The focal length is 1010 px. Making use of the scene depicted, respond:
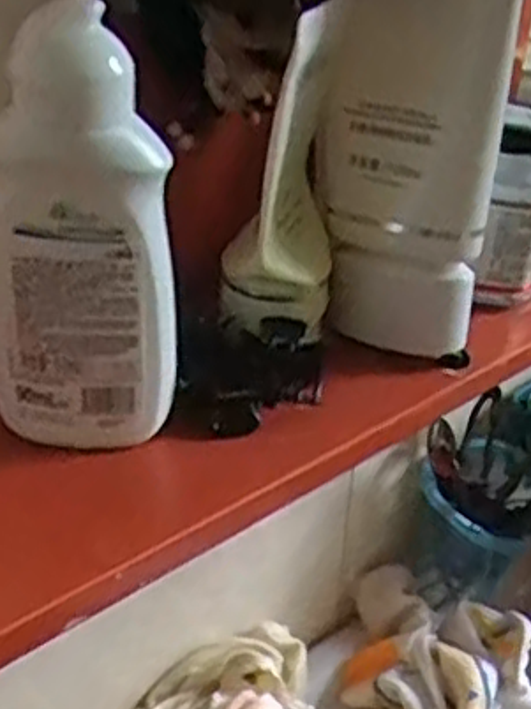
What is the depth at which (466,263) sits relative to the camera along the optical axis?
344mm

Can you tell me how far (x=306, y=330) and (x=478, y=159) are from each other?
7.7cm

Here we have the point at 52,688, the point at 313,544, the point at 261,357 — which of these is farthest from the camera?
the point at 313,544

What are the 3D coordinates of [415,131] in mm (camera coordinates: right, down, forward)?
(48, -70, 329)

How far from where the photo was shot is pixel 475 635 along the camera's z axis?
57.4 cm

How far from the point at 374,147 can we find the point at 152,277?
0.102 m

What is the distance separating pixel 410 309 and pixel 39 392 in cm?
13.4

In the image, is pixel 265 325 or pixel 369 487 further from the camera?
pixel 369 487

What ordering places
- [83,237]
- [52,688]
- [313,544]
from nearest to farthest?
[83,237]
[52,688]
[313,544]

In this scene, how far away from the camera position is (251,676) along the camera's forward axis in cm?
50.2

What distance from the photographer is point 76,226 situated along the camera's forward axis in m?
0.265

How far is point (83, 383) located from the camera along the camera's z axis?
0.286 metres

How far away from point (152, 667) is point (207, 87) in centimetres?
29.2

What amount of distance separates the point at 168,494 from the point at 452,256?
0.404 ft

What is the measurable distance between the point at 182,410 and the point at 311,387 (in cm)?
4.8

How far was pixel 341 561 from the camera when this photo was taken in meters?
0.603

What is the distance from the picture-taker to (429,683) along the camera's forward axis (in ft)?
1.792

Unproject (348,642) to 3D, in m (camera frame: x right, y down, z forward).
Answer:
(0.050, 0.174, 0.595)

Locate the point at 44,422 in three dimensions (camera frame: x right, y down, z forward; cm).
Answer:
(-6.2, 2.0, 29.4)

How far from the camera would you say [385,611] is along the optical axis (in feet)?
1.944

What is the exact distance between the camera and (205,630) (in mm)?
510

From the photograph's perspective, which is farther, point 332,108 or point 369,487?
point 369,487

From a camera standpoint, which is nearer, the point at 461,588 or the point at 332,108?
the point at 332,108
